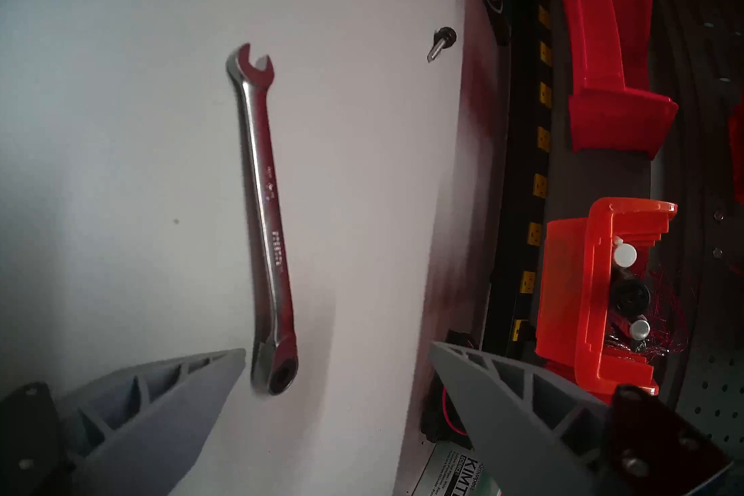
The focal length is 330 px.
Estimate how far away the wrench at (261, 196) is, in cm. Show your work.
Physical size ≈ 12.8 cm
Endpoints: (248, 43), (279, 393)
Apparent size = √((279 - 248)² + (393 - 43)²) = 351 px
Depth = focal length · physical size / apparent size = 330 · 12.8 / 351 = 12.0 cm
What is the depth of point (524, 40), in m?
0.405
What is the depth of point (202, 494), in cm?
10.9
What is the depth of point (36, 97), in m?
0.061
